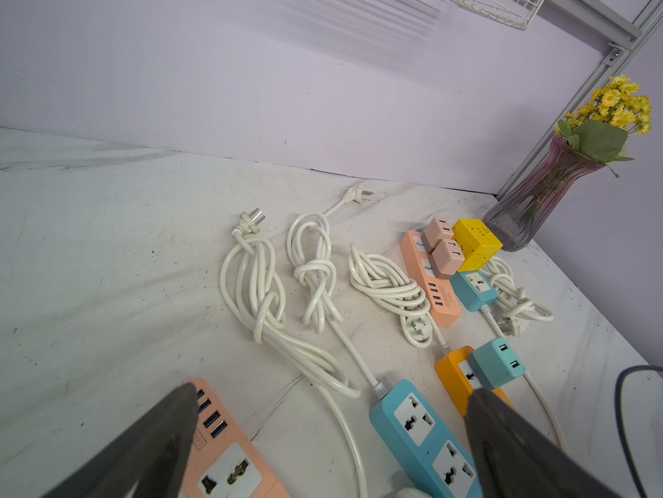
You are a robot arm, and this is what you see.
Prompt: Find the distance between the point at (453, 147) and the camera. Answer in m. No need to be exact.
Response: About 0.64m from the camera.

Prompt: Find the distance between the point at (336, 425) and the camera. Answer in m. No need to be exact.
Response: About 0.28m from the camera.

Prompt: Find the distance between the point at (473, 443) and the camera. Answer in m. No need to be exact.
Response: About 0.10m from the camera.

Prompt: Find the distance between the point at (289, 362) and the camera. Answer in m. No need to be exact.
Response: About 0.31m from the camera.

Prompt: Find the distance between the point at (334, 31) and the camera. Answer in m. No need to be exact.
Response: About 0.42m from the camera.

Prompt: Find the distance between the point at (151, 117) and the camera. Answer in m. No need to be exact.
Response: About 0.44m from the camera.

